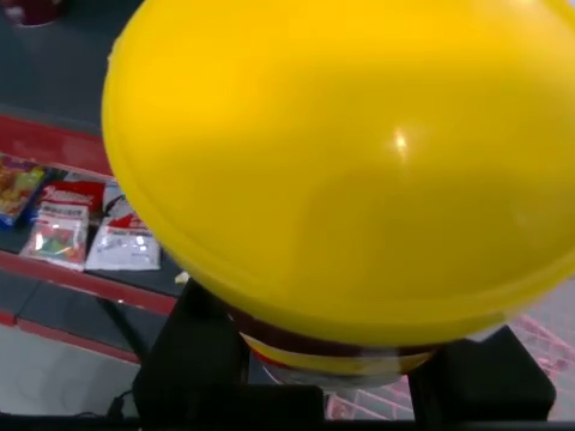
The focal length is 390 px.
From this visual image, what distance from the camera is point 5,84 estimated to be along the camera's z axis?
1.268 feet

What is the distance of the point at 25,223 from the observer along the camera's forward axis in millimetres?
771

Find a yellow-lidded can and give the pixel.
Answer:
[371, 156]

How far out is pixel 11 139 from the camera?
372 mm

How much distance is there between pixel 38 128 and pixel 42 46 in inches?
4.98

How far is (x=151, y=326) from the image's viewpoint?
1.073 metres

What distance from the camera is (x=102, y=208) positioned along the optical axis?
75.9 cm

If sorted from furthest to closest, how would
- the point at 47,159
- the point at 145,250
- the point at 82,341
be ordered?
the point at 82,341 > the point at 145,250 > the point at 47,159

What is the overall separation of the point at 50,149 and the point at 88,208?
1.372ft

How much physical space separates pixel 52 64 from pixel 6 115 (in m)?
0.078

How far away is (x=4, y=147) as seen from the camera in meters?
0.378

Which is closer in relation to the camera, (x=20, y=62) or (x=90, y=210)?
(x=20, y=62)

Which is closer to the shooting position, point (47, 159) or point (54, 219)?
point (47, 159)

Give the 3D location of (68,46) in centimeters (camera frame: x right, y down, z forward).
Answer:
(-23.5, -18.3, 42.5)

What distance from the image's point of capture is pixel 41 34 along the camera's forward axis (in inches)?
17.22

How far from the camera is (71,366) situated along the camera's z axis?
1.094 m

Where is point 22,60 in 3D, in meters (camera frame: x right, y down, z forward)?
(-0.275, -0.161, 0.410)

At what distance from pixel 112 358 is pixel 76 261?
1.611ft
